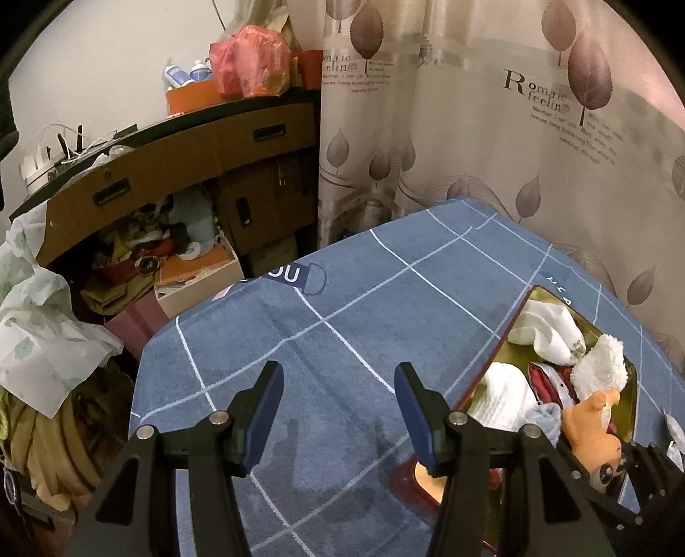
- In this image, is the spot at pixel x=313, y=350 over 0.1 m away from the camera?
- yes
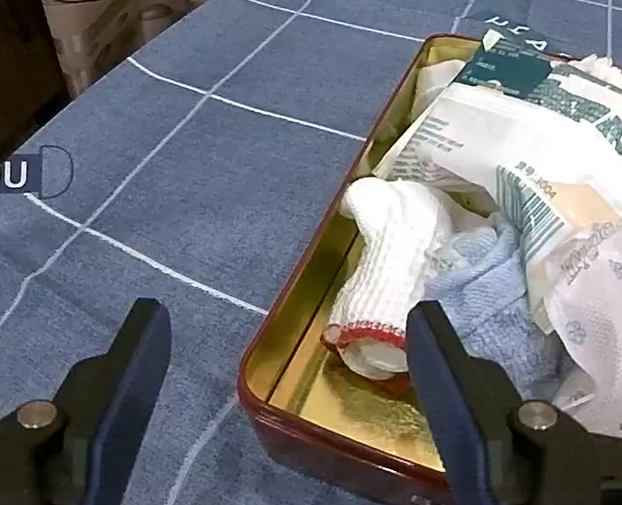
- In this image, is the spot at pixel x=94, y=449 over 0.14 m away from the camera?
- no
